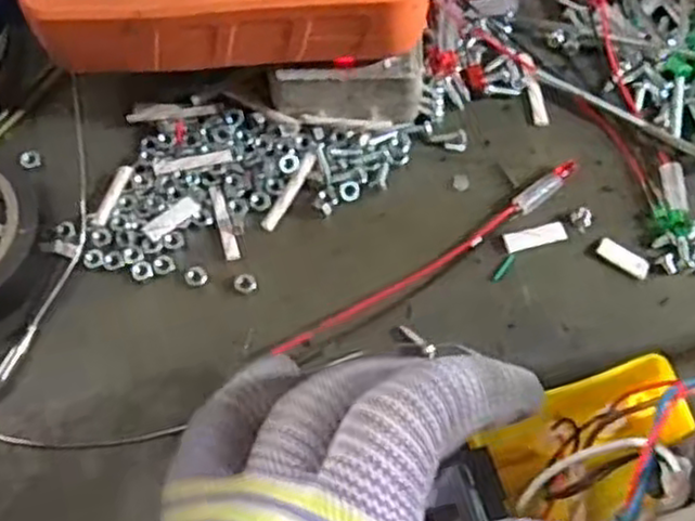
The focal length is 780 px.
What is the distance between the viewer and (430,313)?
0.261 metres

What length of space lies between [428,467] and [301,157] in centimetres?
13.6

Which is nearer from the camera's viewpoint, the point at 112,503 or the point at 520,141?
the point at 112,503

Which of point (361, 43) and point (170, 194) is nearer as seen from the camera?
point (361, 43)

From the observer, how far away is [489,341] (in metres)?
0.258

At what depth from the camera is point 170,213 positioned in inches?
10.74

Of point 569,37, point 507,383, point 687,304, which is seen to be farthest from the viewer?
point 569,37

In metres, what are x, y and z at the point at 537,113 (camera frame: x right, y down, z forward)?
(0.071, -0.055, 0.292)

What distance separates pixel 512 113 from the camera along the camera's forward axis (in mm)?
291

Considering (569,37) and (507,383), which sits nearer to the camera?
(507,383)

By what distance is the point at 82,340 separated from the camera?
10.08 inches

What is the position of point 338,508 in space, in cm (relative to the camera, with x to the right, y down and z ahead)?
(-0.2, 5.2, 16.6)

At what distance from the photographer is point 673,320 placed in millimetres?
264

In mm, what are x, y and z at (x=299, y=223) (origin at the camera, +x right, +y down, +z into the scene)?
(-17, -13, 275)

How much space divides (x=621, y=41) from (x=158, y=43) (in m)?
0.176

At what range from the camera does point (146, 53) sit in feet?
0.801

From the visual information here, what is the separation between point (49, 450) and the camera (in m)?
0.244

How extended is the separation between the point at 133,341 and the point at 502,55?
17.3 centimetres

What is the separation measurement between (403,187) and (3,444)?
0.157m

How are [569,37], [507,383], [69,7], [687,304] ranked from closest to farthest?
[507,383], [69,7], [687,304], [569,37]

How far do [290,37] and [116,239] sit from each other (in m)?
0.092

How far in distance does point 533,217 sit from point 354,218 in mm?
63

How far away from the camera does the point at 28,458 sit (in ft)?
0.794
